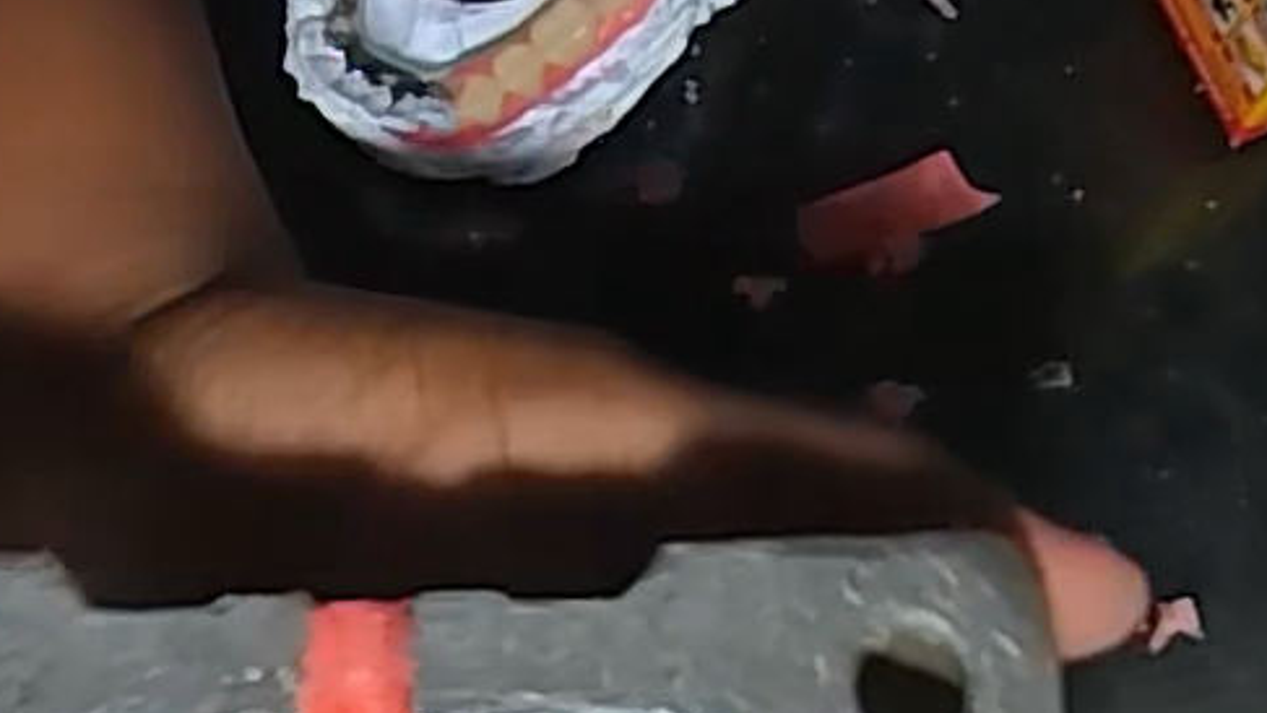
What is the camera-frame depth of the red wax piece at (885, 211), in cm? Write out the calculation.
Opposite edges: (806, 262), (986, 189)
Real span parallel to the image plane ≈ 3.2 cm
Span in pixels = √((986 − 806)² + (262 − 189)²) = 194 px
Focal length ≈ 1580 px
Depth = focal length × real span / span in pixels = 1580 × 3.2 / 194 = 26.1 cm
